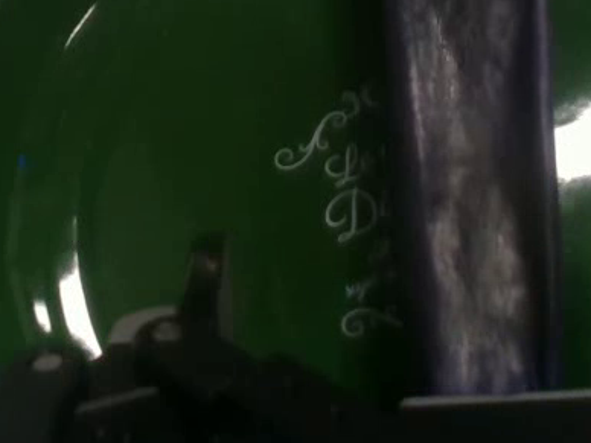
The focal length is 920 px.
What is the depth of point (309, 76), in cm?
24.3
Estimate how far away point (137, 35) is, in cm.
24.5
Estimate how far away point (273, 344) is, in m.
0.227
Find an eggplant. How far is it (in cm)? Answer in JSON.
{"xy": [468, 124], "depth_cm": 20.5}
